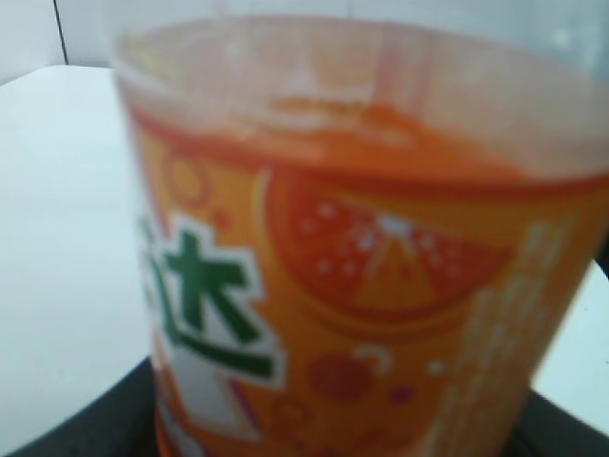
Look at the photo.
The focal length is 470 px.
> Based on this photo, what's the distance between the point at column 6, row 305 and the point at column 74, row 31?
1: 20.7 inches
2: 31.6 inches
1
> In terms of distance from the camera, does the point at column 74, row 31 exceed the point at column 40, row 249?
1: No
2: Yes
2
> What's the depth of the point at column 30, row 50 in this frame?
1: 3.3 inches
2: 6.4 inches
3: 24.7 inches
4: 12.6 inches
3
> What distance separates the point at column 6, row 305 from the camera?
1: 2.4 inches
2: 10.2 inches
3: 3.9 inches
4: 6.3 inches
2
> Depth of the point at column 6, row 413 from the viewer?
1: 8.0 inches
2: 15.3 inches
1
